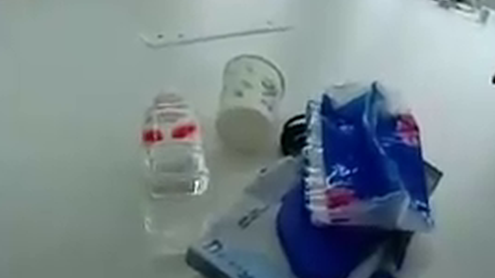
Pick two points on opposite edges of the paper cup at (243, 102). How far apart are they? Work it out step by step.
True size ~ 5.4 cm
Edge pixels: (221, 98), (277, 109)
Size in the image = sqrt((277 - 221)**2 + (109 - 98)**2) = 57 px
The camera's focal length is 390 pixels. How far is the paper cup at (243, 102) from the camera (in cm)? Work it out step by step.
Depth = focal length * true size / size in the image = 390 * 5.4 / 57 = 36.9 cm
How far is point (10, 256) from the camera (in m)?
0.236
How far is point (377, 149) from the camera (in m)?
0.296
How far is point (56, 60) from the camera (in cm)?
49.4
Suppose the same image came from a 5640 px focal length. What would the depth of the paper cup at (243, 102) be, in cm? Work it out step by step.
Depth = focal length * true size / size in the image = 5640 * 5.4 / 57 = 534.3 cm
